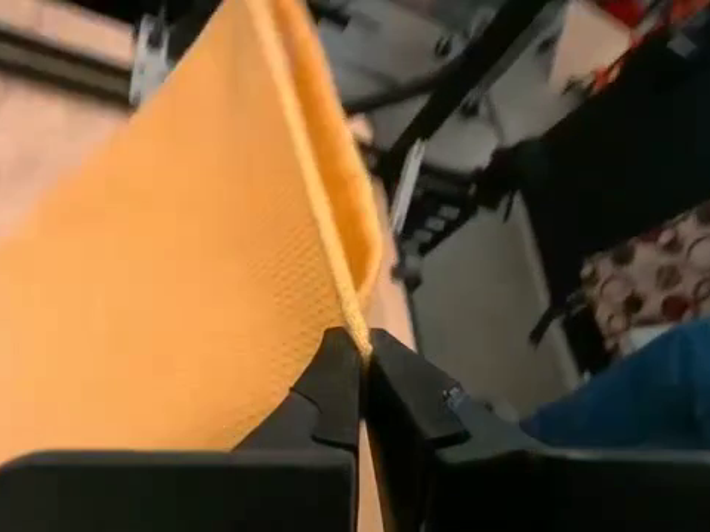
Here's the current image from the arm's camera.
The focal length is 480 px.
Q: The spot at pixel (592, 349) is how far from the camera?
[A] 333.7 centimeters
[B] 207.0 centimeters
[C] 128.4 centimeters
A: [B]
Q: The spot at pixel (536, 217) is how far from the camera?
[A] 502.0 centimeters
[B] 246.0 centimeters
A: [B]
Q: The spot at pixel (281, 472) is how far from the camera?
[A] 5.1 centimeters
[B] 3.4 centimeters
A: [B]
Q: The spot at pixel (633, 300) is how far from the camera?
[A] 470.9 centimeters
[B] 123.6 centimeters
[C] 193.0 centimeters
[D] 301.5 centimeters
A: [C]
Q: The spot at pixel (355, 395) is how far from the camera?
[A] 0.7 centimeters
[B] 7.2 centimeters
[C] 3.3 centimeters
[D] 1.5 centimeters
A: [B]
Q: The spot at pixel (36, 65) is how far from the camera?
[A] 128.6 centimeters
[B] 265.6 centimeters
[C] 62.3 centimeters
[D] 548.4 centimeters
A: [C]
